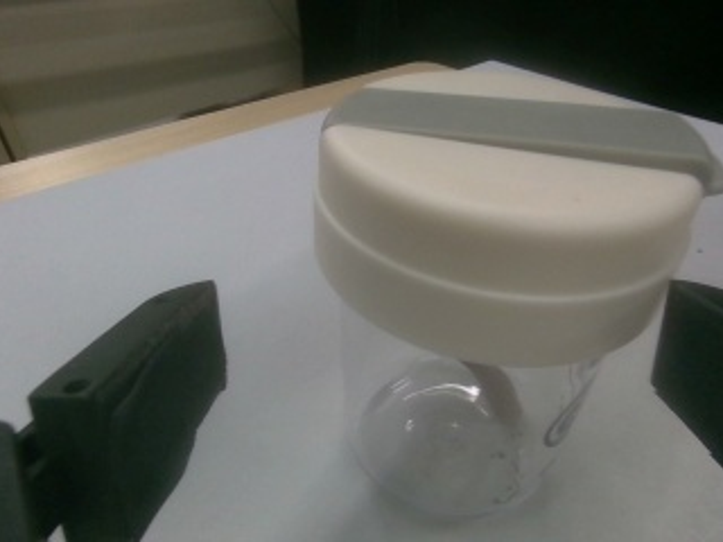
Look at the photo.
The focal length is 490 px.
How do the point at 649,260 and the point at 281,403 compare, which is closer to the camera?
the point at 649,260
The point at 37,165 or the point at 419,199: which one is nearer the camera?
the point at 419,199
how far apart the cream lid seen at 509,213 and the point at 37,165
around 40.8 centimetres
